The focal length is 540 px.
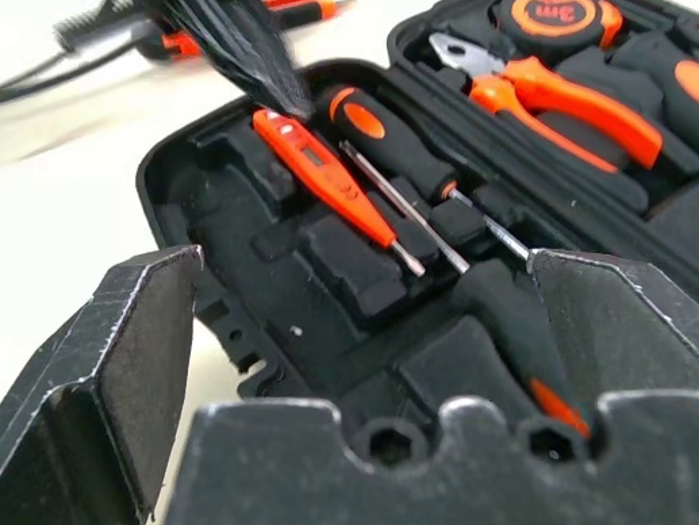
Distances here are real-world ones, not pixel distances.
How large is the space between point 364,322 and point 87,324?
14.7 centimetres

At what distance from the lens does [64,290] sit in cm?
24.7

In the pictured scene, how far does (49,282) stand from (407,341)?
0.572 feet

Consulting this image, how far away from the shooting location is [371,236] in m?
0.223

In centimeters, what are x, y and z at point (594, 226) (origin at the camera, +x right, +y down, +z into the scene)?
(9.5, -1.4, 20.9)

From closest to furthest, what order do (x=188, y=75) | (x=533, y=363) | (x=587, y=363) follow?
(x=587, y=363) < (x=533, y=363) < (x=188, y=75)

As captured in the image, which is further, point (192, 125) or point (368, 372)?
point (192, 125)

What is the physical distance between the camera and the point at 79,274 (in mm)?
251

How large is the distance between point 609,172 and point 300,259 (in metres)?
0.134

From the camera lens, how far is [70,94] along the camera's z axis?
33.2cm

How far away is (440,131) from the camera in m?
0.254

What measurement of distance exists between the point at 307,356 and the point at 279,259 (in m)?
0.050

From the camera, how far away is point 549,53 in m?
0.283

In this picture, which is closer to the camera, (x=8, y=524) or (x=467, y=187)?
(x=8, y=524)

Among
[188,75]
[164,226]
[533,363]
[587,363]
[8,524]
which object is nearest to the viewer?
[8,524]

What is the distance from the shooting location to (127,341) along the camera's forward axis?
6.5 cm

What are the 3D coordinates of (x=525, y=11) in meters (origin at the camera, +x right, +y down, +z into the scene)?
(0.098, -0.141, 0.297)

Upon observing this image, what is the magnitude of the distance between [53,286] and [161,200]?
0.067m

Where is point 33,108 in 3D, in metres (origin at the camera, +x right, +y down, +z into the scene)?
(-0.201, -0.098, 0.329)

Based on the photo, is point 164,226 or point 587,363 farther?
point 164,226

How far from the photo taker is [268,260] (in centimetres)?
23.1

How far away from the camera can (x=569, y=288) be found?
9.0 centimetres

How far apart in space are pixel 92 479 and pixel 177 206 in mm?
192
